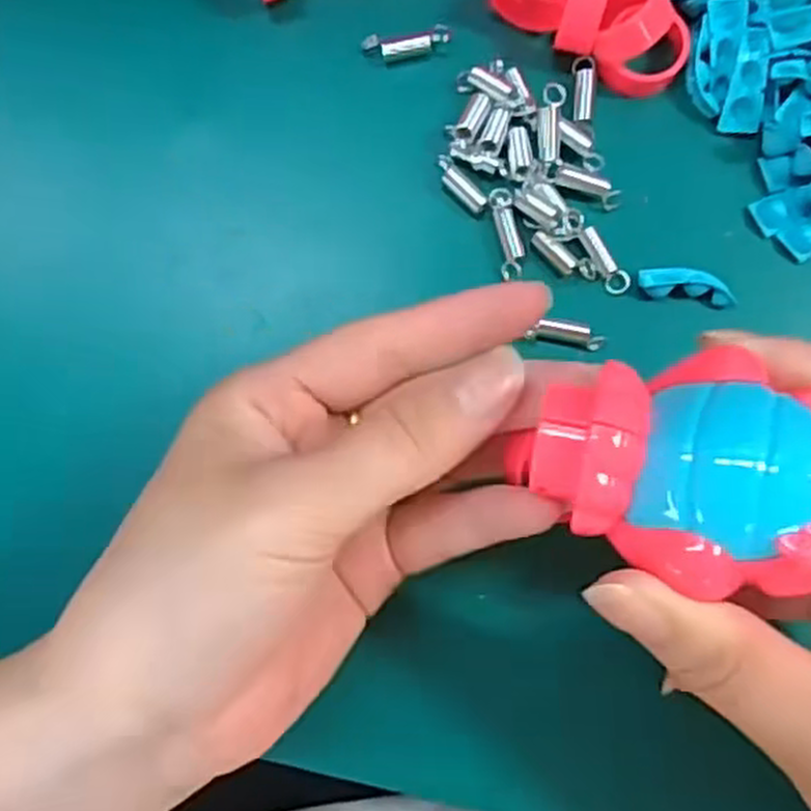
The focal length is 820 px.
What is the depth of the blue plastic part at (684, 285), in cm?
25.0
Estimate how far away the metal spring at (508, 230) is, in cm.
25.2
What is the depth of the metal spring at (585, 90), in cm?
25.6
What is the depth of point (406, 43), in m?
0.258
